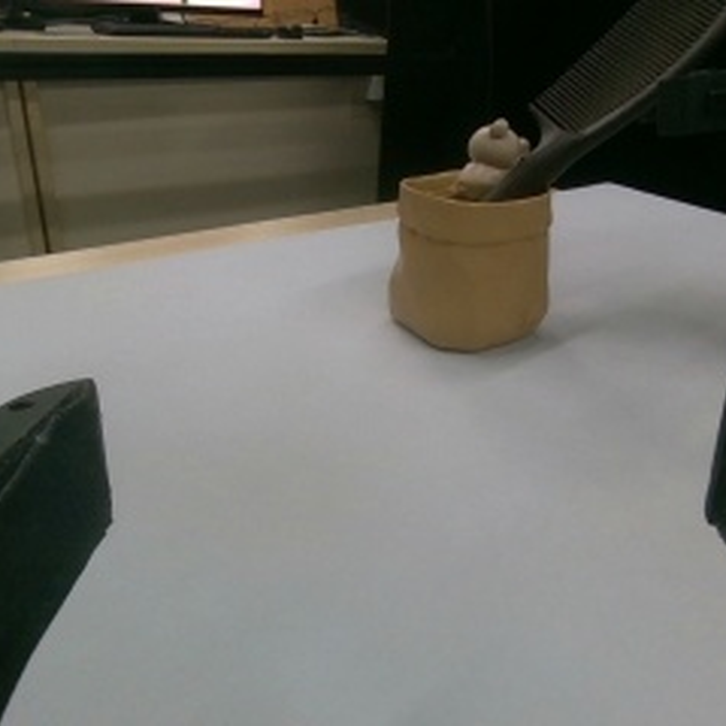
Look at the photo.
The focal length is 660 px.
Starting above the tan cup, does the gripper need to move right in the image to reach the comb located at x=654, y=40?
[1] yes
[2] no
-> [1] yes
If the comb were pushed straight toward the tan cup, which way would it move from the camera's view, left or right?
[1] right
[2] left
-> [2] left
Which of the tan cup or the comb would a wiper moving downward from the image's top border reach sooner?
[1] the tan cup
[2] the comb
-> [2] the comb
